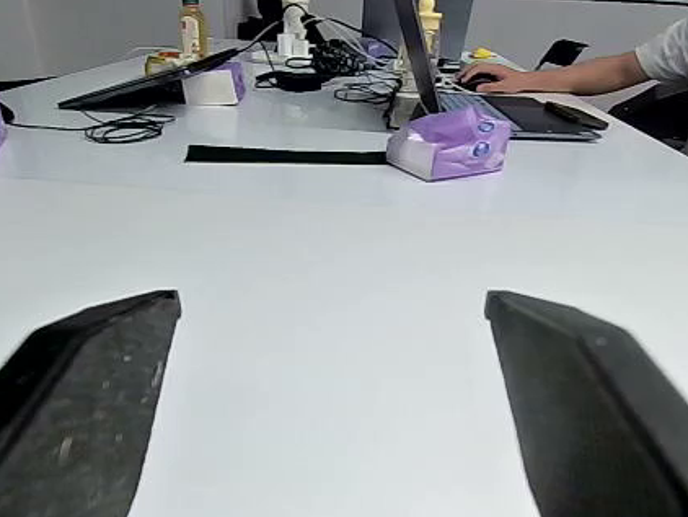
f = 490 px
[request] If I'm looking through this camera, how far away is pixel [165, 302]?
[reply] Pixel [165, 302] sits about 9.3 cm away.
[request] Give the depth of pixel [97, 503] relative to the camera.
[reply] Estimated at 6.9 cm.
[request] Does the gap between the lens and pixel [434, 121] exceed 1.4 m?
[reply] No
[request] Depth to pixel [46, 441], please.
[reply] Depth: 6.0 cm.
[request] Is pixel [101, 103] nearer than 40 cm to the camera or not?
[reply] No
